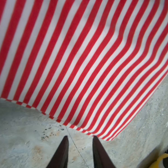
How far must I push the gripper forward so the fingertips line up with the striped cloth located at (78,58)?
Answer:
The striped cloth located at (78,58): 3.9 centimetres.
